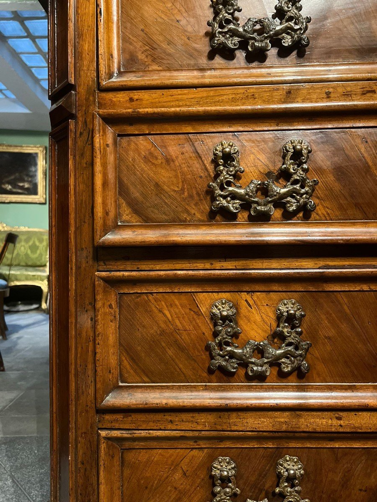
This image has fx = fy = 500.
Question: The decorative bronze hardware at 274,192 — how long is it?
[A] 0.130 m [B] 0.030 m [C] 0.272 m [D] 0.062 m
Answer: A

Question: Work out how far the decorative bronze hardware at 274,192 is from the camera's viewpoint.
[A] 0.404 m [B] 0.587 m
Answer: B

